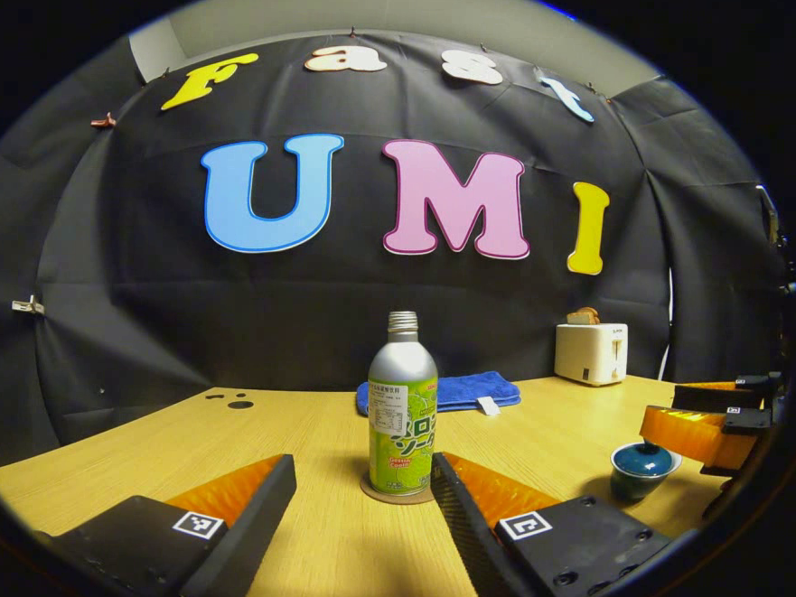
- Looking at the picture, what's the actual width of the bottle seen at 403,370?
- Looks like 2.4 inches.
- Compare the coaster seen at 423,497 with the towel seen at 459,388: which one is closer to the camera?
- The coaster, it seems.
